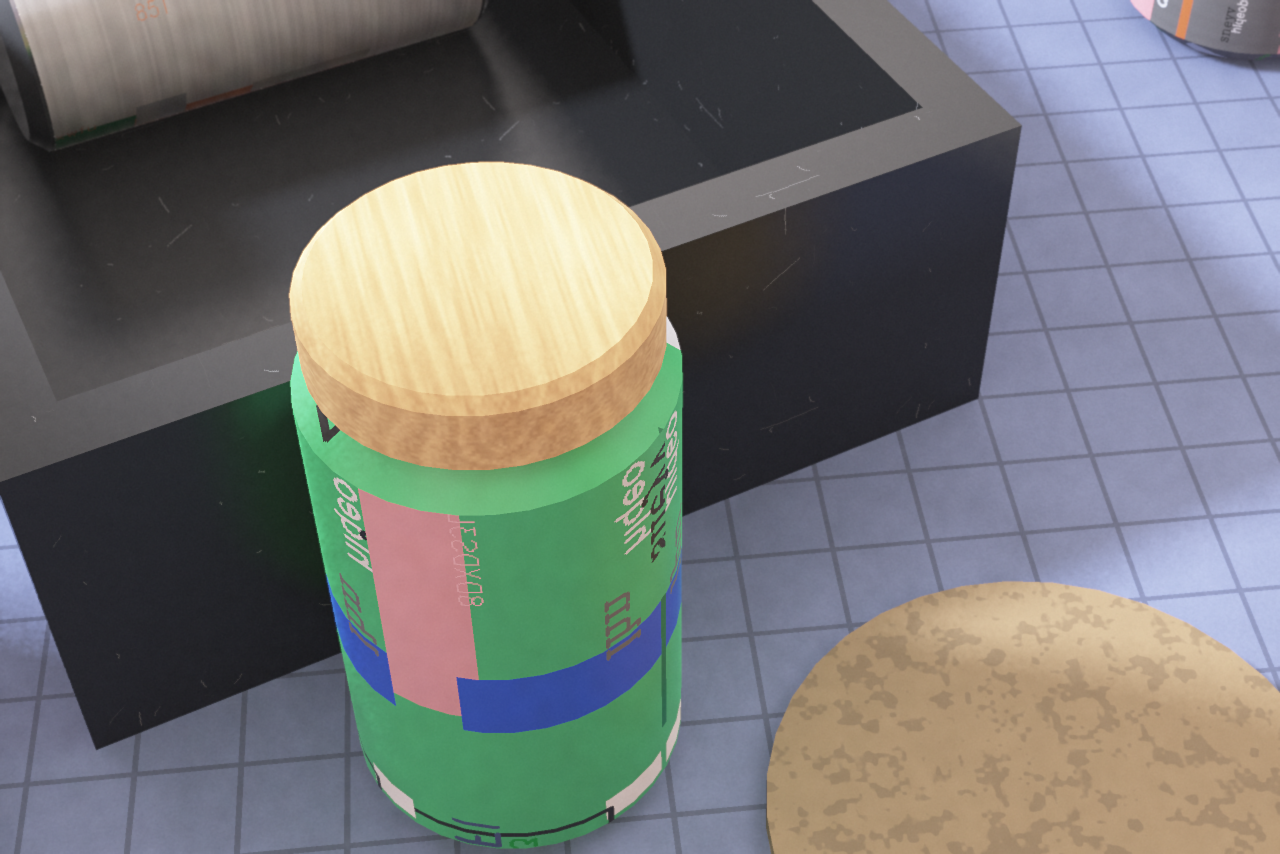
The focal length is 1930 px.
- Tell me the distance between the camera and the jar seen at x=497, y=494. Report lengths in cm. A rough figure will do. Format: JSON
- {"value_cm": 28}
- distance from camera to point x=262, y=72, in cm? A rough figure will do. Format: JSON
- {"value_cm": 48}
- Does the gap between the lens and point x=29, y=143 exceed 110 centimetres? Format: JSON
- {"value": false}
